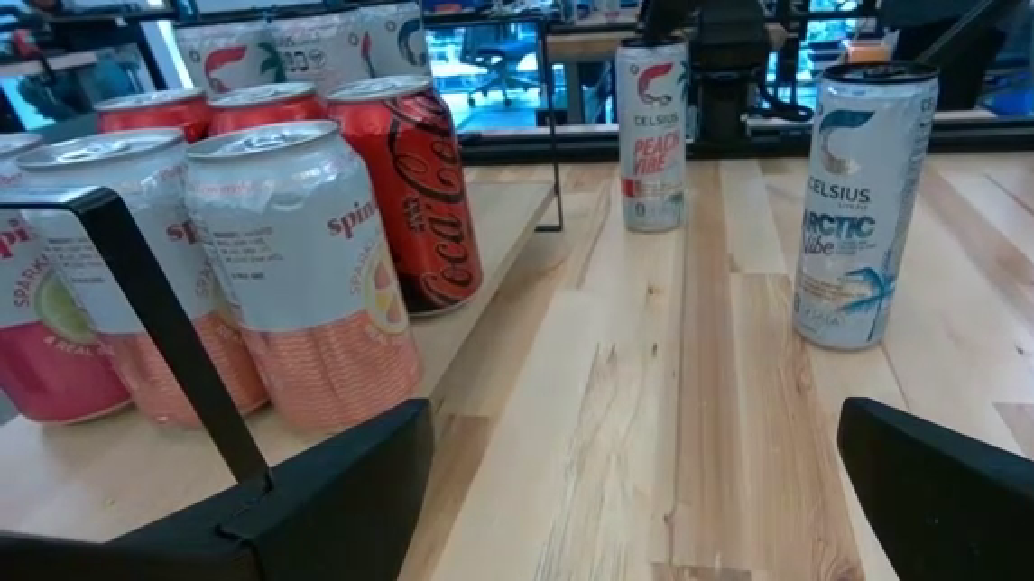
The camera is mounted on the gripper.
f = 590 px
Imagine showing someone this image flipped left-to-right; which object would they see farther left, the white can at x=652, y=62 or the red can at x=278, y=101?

The white can

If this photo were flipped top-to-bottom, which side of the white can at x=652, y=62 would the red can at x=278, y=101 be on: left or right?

Left

